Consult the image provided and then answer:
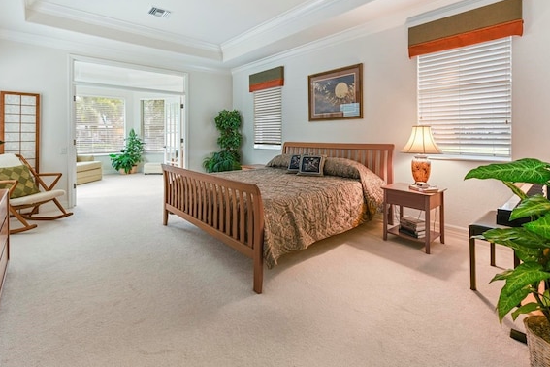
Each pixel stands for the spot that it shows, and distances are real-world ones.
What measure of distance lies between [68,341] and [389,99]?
13.1 feet

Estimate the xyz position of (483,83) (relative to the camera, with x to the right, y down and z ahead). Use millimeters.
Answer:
(2215, -1055, 3140)

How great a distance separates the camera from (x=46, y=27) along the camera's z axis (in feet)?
14.2

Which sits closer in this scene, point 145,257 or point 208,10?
point 145,257

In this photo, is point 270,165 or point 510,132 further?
point 270,165

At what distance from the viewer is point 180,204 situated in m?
3.76

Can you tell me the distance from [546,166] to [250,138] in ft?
18.2

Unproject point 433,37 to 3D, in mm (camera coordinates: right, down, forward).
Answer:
(1813, -1671, 3415)

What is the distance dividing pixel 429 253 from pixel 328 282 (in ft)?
3.99

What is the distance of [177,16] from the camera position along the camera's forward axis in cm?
454

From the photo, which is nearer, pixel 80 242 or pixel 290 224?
pixel 290 224

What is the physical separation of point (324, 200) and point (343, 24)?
2564 millimetres

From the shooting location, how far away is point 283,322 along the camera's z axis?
75.7 inches

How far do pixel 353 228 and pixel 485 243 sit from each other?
1.40 metres

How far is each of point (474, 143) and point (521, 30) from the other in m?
1.12

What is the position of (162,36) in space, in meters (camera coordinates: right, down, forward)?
(-1.90, -2.49, 5.25)

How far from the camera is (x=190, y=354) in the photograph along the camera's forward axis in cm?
166

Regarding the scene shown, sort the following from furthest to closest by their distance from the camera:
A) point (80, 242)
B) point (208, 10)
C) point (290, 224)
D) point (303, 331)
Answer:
point (208, 10) → point (80, 242) → point (290, 224) → point (303, 331)

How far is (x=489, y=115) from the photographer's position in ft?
10.2

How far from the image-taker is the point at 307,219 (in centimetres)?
283

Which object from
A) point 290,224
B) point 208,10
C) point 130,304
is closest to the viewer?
point 130,304

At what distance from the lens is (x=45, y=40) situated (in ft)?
15.5

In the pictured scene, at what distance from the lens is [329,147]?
468 centimetres
